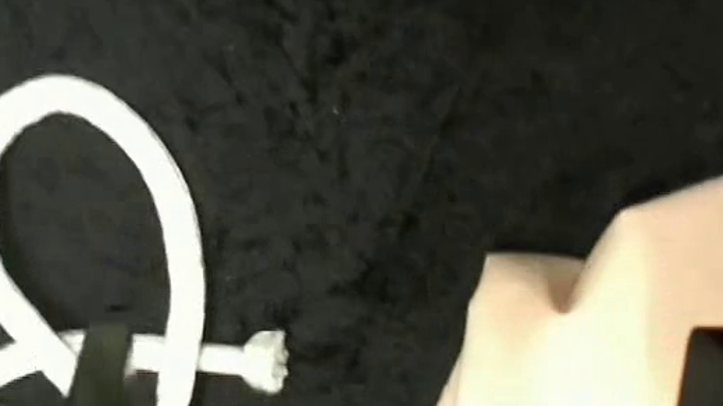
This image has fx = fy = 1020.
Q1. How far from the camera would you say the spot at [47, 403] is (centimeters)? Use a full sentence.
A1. From the viewpoint of this photo, the spot at [47, 403] is 40.3 centimeters away.

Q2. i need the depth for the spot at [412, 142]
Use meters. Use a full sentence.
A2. Relative to the camera, the spot at [412, 142] sits at a depth of 0.376 meters.

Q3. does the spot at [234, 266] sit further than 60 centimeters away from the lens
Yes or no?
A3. no

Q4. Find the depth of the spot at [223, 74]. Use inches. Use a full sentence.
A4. In this image, the depth of the spot at [223, 74] is roughly 14.7 inches.

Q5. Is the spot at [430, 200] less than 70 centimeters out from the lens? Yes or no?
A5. yes

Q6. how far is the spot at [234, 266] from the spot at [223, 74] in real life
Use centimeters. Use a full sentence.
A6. The distance of the spot at [223, 74] from the spot at [234, 266] is about 7.4 centimeters.

